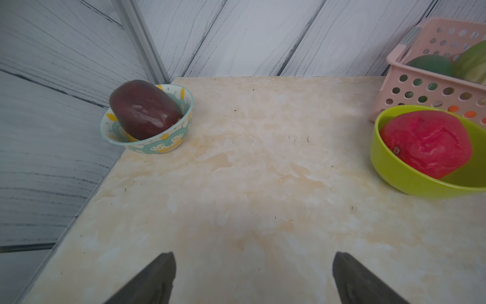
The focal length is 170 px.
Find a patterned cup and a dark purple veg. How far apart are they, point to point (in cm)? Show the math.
Patterned cup: at (162, 143), depth: about 21.0 cm
Dark purple veg: at (145, 111), depth: about 20.4 cm
Offset in the image plane: about 3.9 cm
Depth offset = 21.0 - 20.4 = 0.6 cm
Distance = sqrt(offset in the image plane^2 + depth offset^2) = sqrt(3.9^2 + 0.6^2) = 3.9 cm
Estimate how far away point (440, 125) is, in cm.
15.6
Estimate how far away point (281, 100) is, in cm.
30.9
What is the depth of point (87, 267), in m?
0.17
